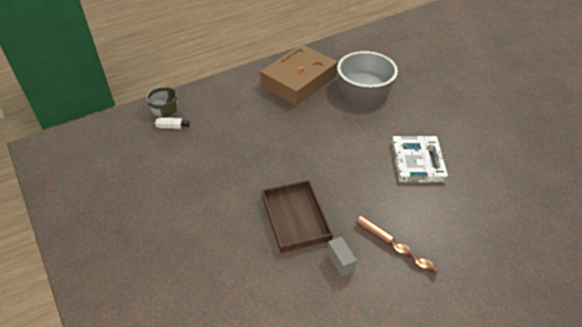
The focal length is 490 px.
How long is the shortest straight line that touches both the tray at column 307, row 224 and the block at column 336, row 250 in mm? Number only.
13
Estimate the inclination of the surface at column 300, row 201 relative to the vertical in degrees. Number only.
90
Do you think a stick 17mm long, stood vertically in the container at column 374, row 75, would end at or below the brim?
Yes.
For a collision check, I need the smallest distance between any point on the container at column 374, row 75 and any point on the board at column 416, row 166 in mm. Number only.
87
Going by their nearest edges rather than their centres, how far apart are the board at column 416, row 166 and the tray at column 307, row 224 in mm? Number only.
121
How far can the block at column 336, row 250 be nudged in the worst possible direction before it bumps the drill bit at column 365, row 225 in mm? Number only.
40
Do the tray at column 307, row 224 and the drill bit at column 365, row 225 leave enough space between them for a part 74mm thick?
No.
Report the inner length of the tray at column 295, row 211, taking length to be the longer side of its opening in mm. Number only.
91
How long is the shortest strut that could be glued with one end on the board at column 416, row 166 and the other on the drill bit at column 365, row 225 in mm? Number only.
88
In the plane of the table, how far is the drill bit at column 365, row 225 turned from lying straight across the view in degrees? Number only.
42
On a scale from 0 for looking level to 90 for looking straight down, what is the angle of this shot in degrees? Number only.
46
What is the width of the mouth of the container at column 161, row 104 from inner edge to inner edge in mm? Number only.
43
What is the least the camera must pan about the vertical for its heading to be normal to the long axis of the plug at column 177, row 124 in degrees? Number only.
3
